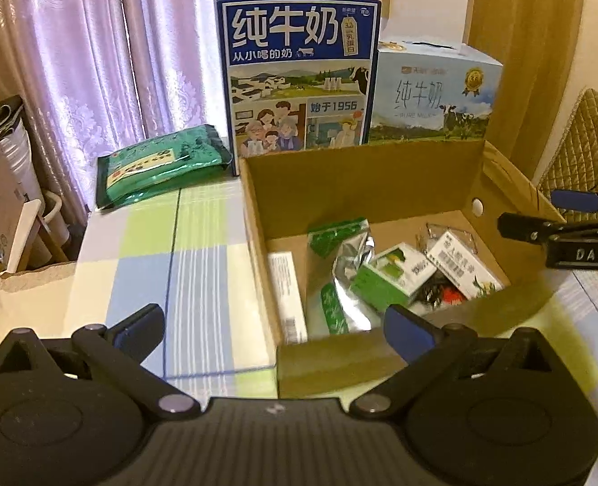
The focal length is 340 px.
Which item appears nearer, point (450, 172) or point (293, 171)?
point (293, 171)

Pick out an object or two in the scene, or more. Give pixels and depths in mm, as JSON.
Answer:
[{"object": "bench", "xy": [170, 253], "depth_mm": 416}, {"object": "lilac curtain", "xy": [98, 50], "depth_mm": 994}]

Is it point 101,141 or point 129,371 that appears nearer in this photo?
point 129,371

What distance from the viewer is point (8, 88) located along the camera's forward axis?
36.13 inches

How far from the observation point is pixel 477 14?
20.70 inches

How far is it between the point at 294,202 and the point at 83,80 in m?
1.273

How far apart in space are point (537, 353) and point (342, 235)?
12.93 inches

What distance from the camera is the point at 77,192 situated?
4.454ft

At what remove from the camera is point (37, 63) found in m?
0.899

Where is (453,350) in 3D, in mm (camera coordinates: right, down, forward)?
(42, 29, 81)

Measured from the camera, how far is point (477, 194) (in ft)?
1.457

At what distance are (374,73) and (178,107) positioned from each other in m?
1.099

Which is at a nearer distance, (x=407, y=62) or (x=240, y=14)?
(x=240, y=14)

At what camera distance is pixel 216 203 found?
1.593 feet

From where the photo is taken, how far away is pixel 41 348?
6.7 cm

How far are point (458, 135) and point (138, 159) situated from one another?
1.891ft

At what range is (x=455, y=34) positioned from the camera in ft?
1.962

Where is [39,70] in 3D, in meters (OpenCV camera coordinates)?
(-1.046, -0.693, 0.925)
